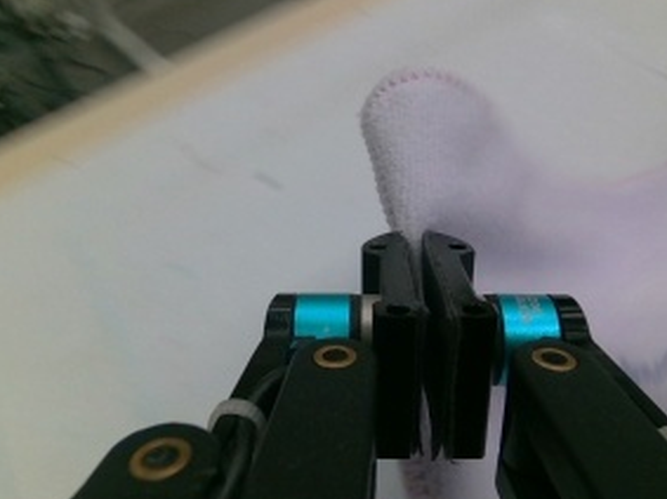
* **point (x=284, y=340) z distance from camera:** 8.1 cm
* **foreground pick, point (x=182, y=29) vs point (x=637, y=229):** point (x=637, y=229)
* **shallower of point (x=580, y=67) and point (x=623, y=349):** point (x=623, y=349)
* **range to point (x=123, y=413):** 19.6 cm
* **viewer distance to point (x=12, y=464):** 19.2 cm
